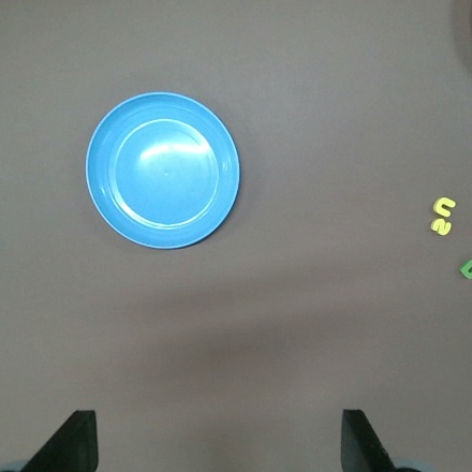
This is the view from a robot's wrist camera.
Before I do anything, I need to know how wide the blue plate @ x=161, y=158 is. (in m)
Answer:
About 0.196m, judging by the image.
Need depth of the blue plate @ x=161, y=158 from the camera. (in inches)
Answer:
Around 21.5in.
